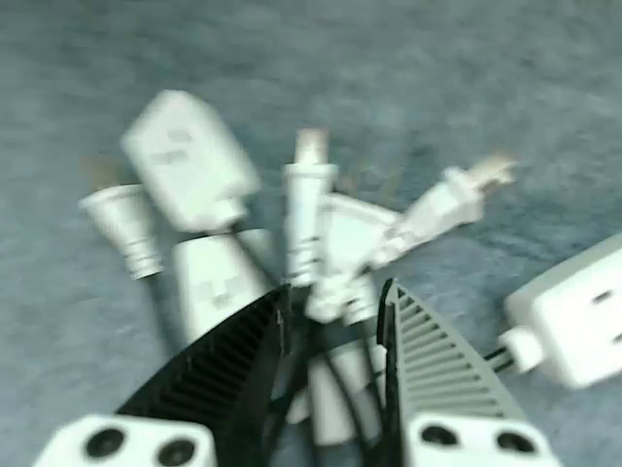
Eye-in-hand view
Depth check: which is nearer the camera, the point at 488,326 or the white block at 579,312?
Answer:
The white block at 579,312
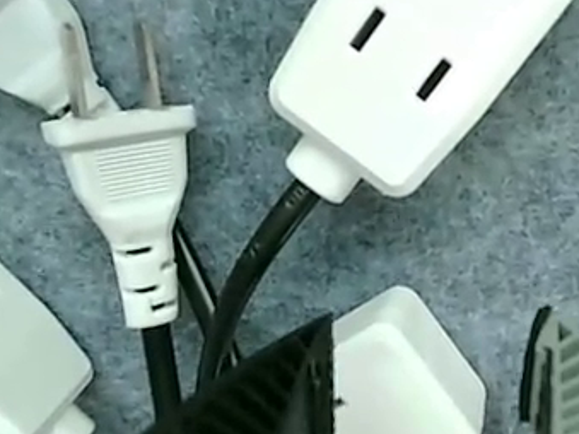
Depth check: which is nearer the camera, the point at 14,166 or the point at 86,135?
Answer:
The point at 86,135
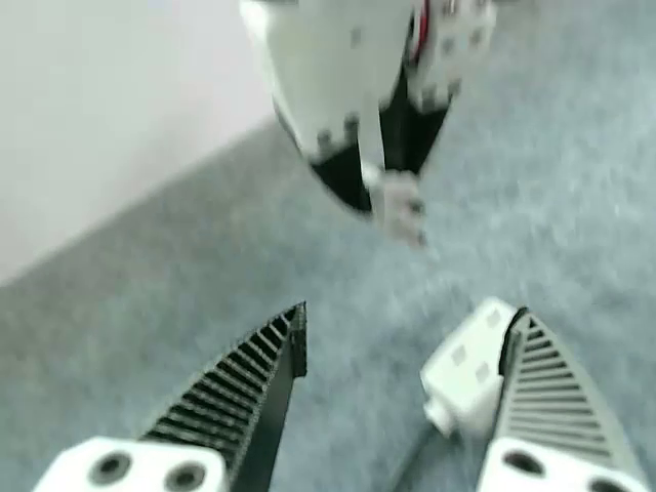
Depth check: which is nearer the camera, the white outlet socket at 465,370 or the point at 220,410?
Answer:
The point at 220,410
